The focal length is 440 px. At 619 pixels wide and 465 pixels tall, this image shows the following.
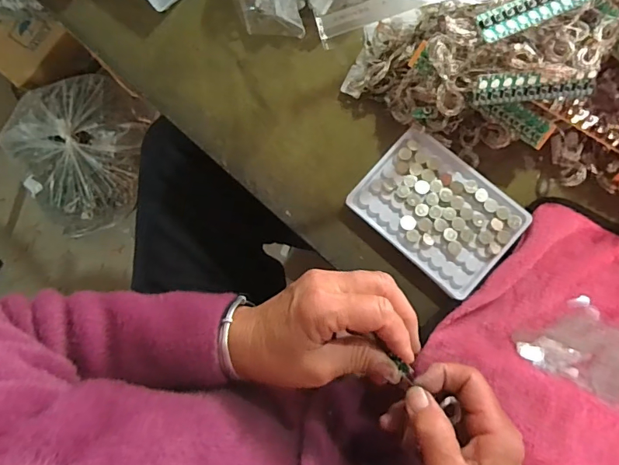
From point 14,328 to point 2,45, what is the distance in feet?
3.585

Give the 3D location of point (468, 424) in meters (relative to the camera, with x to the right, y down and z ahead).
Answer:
(0.111, 0.134, 0.310)

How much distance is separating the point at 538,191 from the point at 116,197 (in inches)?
36.84

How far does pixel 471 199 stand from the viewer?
0.375 m

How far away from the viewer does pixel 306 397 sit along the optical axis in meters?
0.417

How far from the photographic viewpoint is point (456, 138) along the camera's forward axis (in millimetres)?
388

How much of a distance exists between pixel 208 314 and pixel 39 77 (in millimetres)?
1140

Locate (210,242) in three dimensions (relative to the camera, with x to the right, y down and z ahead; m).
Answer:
(-0.125, 0.012, 0.547)

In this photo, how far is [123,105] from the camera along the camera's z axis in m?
1.056

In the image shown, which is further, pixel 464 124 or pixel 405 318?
pixel 464 124

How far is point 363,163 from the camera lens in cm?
40.6

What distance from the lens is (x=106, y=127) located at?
1.023m

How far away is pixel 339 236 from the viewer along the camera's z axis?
1.305ft

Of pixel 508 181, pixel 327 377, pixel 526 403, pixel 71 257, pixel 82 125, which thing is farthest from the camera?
pixel 71 257

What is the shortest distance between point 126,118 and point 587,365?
3.409 ft

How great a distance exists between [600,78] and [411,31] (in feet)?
0.531

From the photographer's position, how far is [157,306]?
1.091ft

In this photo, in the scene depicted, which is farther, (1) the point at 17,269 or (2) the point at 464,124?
(1) the point at 17,269

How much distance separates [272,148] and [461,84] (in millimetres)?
175

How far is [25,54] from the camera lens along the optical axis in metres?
1.077

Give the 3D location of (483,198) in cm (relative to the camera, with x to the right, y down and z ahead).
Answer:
(14.8, -2.9, 37.4)

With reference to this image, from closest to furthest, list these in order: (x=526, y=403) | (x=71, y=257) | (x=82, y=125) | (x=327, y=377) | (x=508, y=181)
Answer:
(x=327, y=377) → (x=526, y=403) → (x=508, y=181) → (x=82, y=125) → (x=71, y=257)

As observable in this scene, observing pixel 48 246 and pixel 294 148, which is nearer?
pixel 294 148
